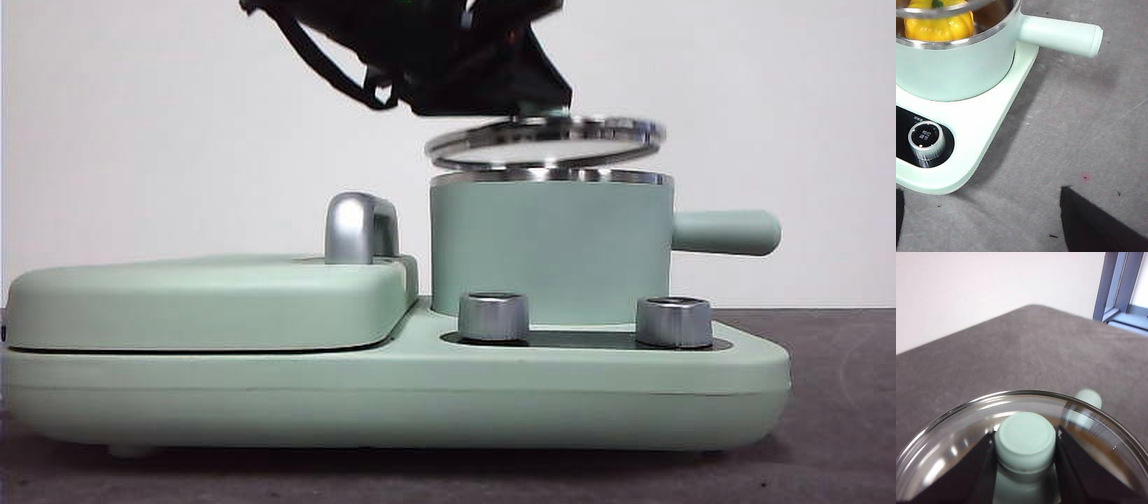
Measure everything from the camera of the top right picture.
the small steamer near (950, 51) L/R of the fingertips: left
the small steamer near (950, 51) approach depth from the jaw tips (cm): 18.2
